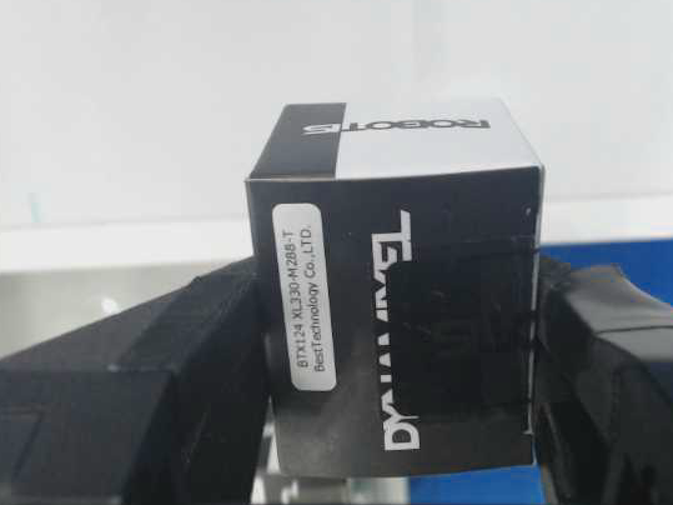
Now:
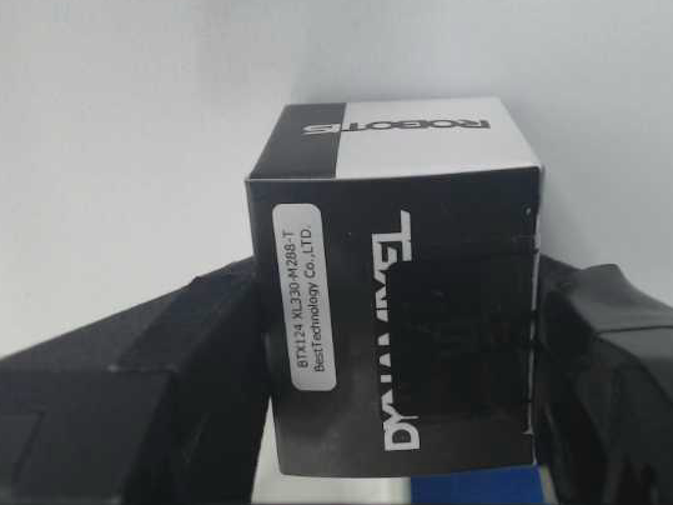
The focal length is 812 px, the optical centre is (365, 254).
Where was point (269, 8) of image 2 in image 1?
out of view
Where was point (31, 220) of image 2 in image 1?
[124, 128]
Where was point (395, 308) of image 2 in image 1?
moved
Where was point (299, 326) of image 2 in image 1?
moved
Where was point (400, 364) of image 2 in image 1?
moved
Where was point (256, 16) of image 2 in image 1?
out of view
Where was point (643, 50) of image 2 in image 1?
[574, 0]
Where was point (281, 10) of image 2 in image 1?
out of view
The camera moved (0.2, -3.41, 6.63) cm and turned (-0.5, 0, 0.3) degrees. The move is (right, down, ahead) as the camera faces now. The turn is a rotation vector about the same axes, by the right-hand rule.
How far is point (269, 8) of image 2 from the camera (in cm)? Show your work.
Same point in image 1: out of view, so can't triangulate
Estimated depth ≈ 17.1 cm
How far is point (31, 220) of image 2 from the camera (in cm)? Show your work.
Same point in image 1: (124, 128)
Lens distortion: small
Without the rotation = (124, 128) rotated by (0.5, 0, -0.3) degrees = (123, 122)
Shift in y = 122 - 220 = -98 px
Pixels from centre = 122 - 254 = -132 px
Depth = (focal length * move down - pixels from centre * move ahead) / shift = (812 * (-3.41) - (-132) * 6.63) / (-98) = (-2768.92 - (-875.16)) / (-98) = -1893.76 / (-98) = 19.3 cm
